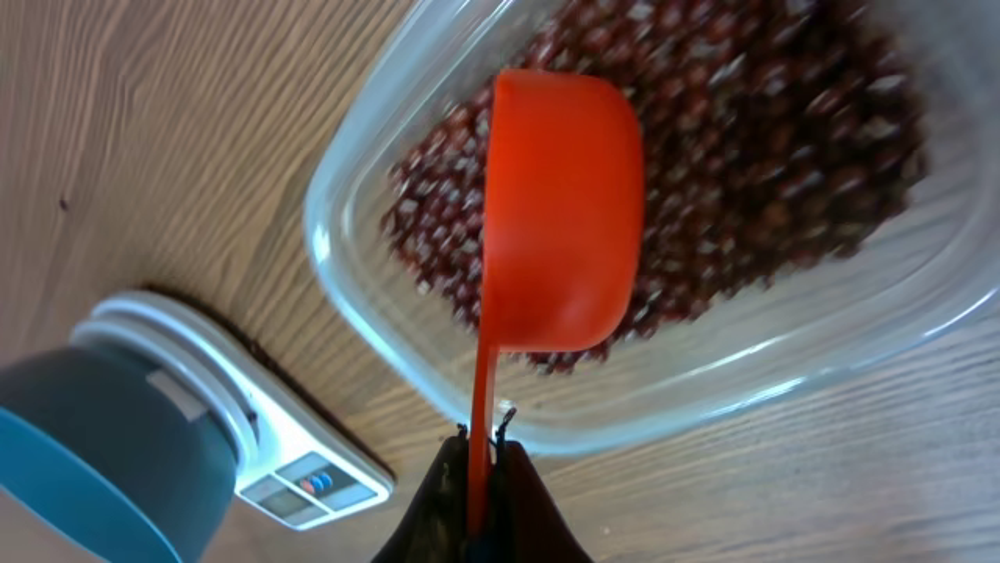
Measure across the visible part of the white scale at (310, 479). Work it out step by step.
Real size ≈ 21.8 cm
Edges: (104, 301), (348, 515)
Size in pixels = √((348 − 104)² + (515 − 301)²) = 325 px
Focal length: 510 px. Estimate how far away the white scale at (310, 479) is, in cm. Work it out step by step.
Depth = focal length × real size ÷ size in pixels = 510 × 21.8 ÷ 325 = 34.2 cm
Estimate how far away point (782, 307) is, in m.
0.130
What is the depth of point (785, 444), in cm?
22.0
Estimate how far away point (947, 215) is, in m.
0.102
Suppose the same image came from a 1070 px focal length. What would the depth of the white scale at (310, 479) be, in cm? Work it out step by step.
Depth = focal length × real size ÷ size in pixels = 1070 × 21.8 ÷ 325 = 71.8 cm
